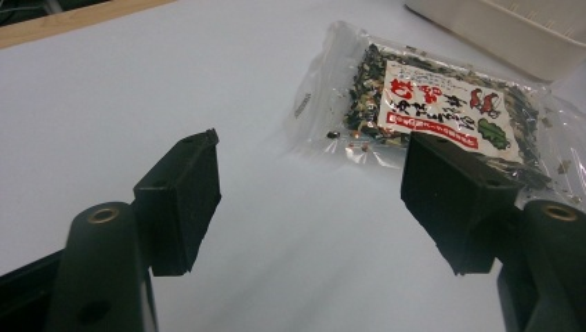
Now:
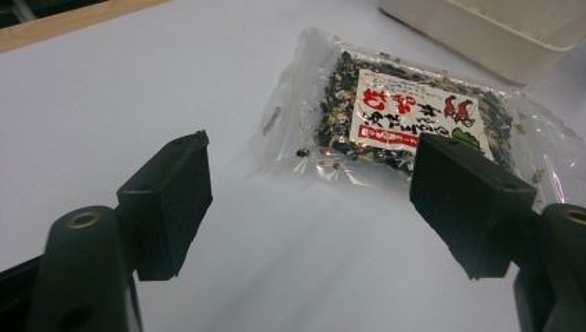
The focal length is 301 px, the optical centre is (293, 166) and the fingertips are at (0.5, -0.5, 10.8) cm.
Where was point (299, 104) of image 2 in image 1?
[328, 91]
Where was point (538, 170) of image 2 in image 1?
[564, 161]
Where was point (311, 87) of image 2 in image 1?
[340, 76]
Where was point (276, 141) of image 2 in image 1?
[307, 124]
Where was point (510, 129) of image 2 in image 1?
[536, 122]
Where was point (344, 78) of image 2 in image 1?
[372, 68]
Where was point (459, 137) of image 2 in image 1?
[485, 127]
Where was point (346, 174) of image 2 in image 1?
[374, 157]
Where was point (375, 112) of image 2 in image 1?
[402, 101]
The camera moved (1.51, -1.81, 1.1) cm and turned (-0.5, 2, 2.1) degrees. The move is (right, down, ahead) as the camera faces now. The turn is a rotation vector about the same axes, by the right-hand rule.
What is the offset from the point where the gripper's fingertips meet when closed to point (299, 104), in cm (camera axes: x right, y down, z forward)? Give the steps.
Match in image 1: (328, 91)
Lens distortion: small
Without the rotation = (328, 91) rotated by (0.5, -2, -2.1) degrees = (315, 87)
Disparity in y = 87 − 104 = -17 px
Pixels from centre = 87 − 166 = -79 px
Depth = (focal length × move down − pixels from centre × move ahead) ÷ disparity = (301 × (-1.81) − (-79) × 1.1) ÷ (-17) = (-544.81 − (-86.9)) ÷ (-17) = -457.91 ÷ (-17) = 26.9 cm
Right of the camera = (x − centre x) × depth ÷ focal length = (299 − 293) × 26.9 ÷ 301 = 0.5 cm
Down from the camera = (y − centre y) × depth ÷ focal length = (104 − 166) × 26.9 ÷ 301 = -5.5 cm
From the fingertips = (right, down, depth) − fingertips = (0.5, -5.5, 26.9) − (0.5, -0.5, 10.8) = (0.0, -5.0, 16.1) cm
Between the fingers? no
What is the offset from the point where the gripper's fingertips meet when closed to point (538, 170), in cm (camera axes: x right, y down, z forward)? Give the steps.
Match in image 1: (564, 161)
Lens distortion: small
Without the rotation = (564, 161) rotated by (0.5, -2, -2.1) degrees = (545, 149)
Disparity in y = 149 − 170 = -21 px
Pixels from centre = 149 − 166 = -17 px
Depth = (focal length × move down − pixels from centre × move ahead) ÷ disparity = (301 × (-1.81) − (-17) × 1.1) ÷ (-21) = (-544.81 − (-18.7)) ÷ (-21) = -526.11 ÷ (-21) = 25.1 cm
Right of the camera ≈ 20.7 cm
Down from the camera ≈ 0.4 cm
From the fingertips = (right, down, depth) − fingertips = (20.7, 0.4, 25.1) − (0.5, -0.5, 10.8) = (20.2, 0.9, 14.3) cm
Between the fingers? no
